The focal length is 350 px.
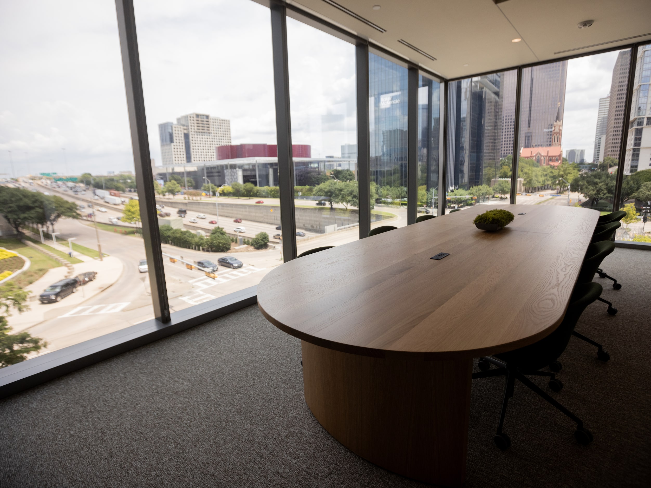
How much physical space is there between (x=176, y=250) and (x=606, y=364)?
365 cm

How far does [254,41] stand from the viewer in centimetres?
384

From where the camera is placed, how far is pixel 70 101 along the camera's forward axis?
106 inches

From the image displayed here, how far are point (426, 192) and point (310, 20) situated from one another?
4206mm

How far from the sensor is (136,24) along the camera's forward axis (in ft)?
9.30

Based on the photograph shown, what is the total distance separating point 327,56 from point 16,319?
4350 mm

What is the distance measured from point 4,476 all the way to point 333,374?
169cm

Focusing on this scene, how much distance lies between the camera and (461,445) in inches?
59.7

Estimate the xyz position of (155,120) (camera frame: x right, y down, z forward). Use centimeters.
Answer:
(-149, -109, 311)

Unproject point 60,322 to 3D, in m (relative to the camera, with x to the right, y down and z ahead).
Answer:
(-2.03, 0.60, 2.74)

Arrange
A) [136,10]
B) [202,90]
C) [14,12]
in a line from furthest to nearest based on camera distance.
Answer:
1. [202,90]
2. [136,10]
3. [14,12]

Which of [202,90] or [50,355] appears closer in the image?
[50,355]

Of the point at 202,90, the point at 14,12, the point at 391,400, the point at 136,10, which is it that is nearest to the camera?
the point at 391,400

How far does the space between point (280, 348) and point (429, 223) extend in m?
2.15

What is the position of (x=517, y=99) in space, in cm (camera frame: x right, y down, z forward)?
(360, -270, 640)

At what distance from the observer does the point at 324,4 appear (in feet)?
12.5

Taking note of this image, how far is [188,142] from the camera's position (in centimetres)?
342

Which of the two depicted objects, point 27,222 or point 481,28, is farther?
point 481,28

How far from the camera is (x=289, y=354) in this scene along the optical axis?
2.79m

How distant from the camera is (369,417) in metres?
1.67

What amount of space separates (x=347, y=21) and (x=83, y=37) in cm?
288

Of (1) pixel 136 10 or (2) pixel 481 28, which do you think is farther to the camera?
(2) pixel 481 28

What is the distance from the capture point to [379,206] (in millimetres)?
5726
